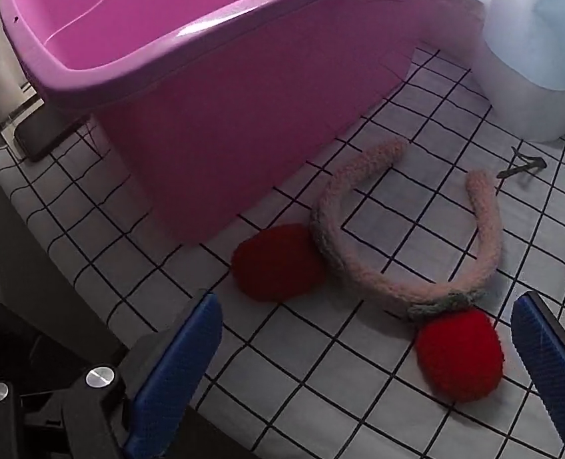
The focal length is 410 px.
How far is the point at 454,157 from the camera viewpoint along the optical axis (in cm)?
35.4

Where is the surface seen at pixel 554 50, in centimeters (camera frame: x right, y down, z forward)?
(23.7, -15.8, 27.8)

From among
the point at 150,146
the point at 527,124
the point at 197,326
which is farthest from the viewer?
the point at 527,124

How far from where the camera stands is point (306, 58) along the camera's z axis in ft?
0.803

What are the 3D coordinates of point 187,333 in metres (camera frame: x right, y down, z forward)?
(-0.025, 0.026, 0.100)

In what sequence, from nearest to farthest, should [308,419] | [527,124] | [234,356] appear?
[308,419], [234,356], [527,124]

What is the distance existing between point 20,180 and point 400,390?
41.1 cm

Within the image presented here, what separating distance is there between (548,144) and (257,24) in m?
0.341

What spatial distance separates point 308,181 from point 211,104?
5.98 inches

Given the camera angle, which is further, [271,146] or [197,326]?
[271,146]

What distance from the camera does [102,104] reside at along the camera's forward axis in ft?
0.505

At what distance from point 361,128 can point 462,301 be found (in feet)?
0.659

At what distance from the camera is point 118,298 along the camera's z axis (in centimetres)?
30.2

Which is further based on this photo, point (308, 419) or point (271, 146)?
point (271, 146)

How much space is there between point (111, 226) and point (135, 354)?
0.274 metres

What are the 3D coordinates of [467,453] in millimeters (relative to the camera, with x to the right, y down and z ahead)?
(114, 155, 225)

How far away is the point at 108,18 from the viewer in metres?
0.335

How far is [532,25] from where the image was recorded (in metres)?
0.272

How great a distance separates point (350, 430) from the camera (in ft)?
0.803

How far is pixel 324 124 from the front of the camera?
337 millimetres

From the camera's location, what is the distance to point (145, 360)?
0.292 feet

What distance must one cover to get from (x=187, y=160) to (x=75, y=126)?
10.17 inches
